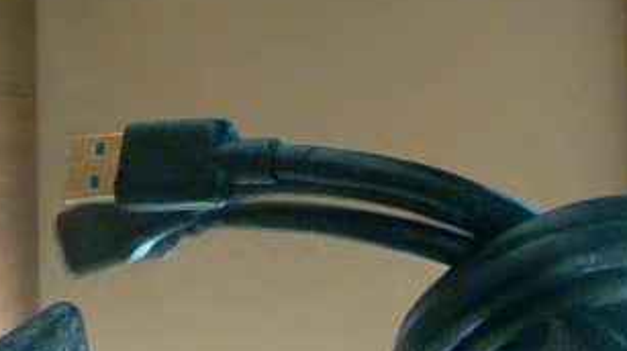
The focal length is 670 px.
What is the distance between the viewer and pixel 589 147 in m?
0.87

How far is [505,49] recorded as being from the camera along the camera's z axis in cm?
86.0

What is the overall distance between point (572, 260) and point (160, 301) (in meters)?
0.84

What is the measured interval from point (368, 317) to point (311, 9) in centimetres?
41.1

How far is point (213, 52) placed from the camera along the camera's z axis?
0.86 metres

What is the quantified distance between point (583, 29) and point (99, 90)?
0.65 meters

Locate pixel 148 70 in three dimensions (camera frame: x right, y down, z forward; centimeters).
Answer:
(-21.8, -13.9, 86.9)

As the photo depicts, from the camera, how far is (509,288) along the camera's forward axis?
103 mm

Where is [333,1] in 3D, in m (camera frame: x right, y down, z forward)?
(0.027, -0.231, 0.858)

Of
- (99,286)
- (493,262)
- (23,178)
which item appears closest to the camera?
(493,262)

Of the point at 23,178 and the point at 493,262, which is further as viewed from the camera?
the point at 23,178

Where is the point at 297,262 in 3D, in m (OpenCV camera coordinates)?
(-0.021, 0.111, 0.884)

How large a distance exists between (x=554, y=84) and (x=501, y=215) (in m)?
0.81

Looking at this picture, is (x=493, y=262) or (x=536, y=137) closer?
(x=493, y=262)

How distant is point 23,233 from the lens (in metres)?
0.84

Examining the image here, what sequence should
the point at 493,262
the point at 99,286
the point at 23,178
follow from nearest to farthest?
the point at 493,262, the point at 23,178, the point at 99,286

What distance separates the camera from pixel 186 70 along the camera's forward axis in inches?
34.16

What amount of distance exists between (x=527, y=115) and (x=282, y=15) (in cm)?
34.9

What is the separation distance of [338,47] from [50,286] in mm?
491

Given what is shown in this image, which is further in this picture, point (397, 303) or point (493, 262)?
point (397, 303)

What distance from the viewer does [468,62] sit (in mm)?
861

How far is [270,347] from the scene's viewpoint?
0.89m

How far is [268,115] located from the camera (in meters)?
0.87
